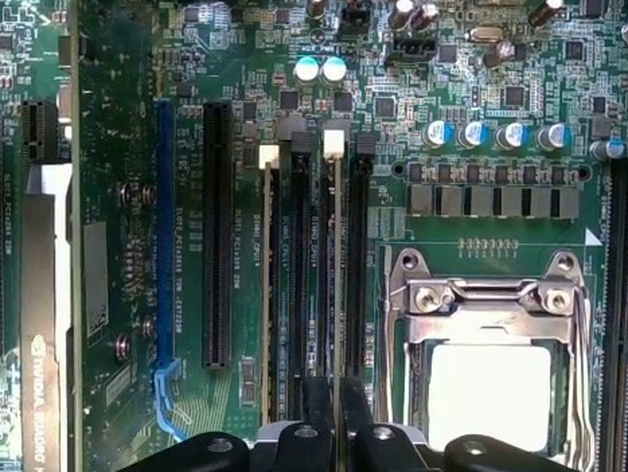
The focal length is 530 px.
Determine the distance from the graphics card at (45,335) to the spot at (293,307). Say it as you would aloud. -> nine centimetres
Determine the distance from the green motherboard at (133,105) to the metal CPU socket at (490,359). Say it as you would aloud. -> fourteen centimetres
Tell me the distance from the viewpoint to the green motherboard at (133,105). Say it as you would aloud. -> fifteen centimetres
